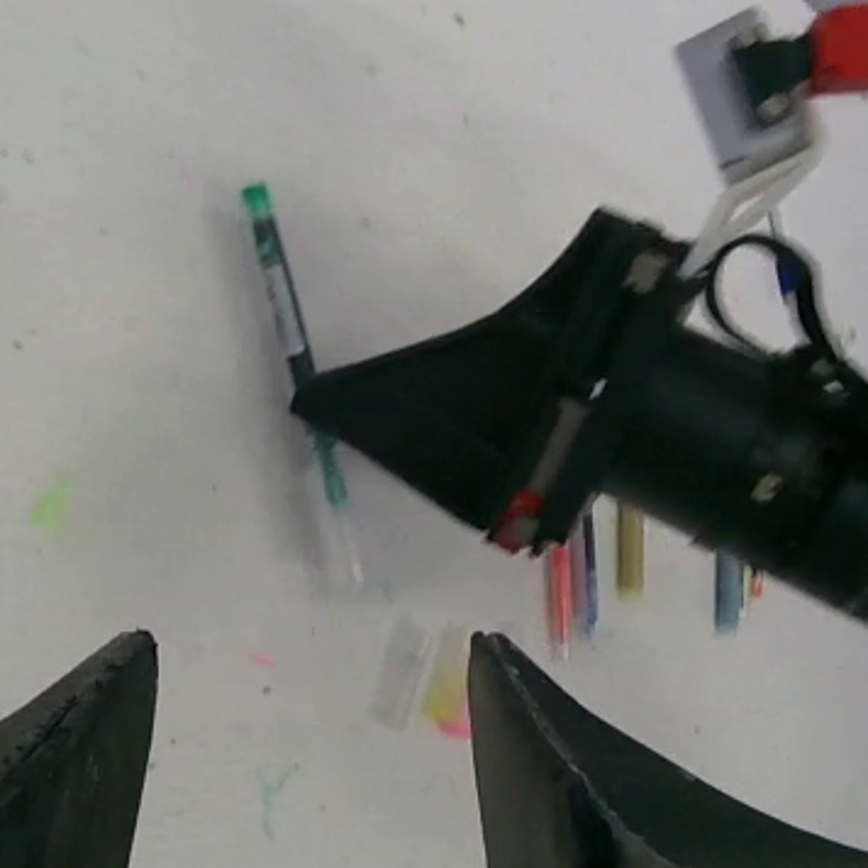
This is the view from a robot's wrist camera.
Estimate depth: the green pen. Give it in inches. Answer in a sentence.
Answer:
As far as I can tell, the green pen is 14.4 in from the camera.
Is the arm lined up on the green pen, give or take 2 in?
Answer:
No
